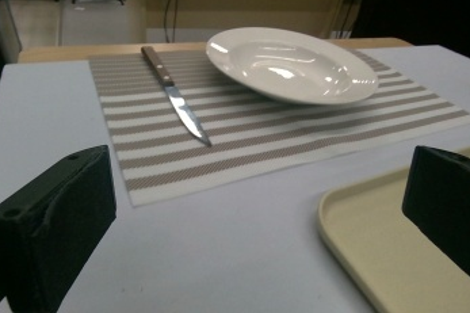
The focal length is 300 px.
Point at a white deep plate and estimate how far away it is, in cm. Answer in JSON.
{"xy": [283, 63], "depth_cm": 41.7}
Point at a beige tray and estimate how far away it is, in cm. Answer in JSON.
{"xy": [409, 279], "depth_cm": 19.0}
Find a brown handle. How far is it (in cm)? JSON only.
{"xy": [148, 52], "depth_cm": 38.2}
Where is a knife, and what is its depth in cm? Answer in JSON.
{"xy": [188, 118], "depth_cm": 29.1}
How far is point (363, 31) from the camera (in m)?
1.49
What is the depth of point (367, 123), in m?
0.34
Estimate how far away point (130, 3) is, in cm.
154.8
